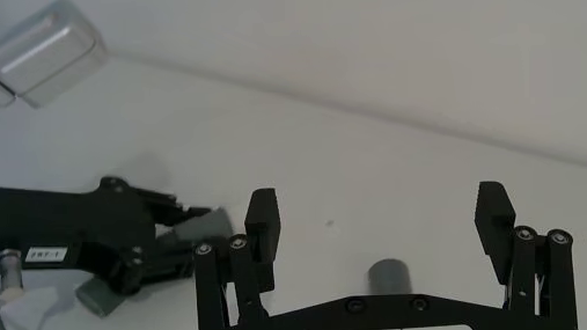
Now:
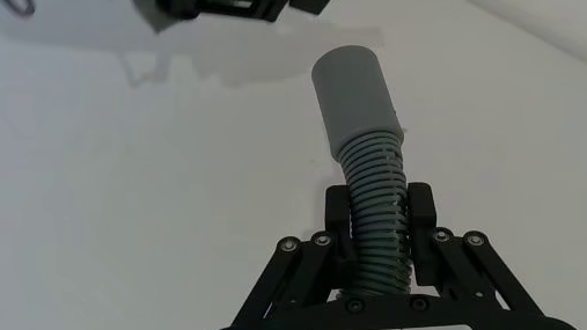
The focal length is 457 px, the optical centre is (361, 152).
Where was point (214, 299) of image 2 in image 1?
out of view
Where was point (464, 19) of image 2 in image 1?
[347, 148]
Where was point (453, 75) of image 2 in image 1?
[350, 190]
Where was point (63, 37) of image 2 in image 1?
hidden
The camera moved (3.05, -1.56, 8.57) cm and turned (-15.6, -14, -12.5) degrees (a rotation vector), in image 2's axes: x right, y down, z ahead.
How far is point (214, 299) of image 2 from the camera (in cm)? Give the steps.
In image 1: out of view, so can't triangulate
Depth ≈ 20.1 cm
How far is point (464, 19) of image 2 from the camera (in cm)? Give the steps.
In image 1: (347, 148)
Lens distortion: small
Corrected for the turn = (347, 148) rotated by (15.6, 14, 12.5) degrees = (477, 28)
Disparity in x = 477 - 464 = 13 px
Pixels from centre = 477 - 361 = 116 px
Depth = (focal length · move right - pixels from centre · move ahead) / disparity = (457 · 3.05 - 116 · 8.57) / 13 = (1393.85 - 994.12) / 13 = 399.73 / 13 = 30.7 cm
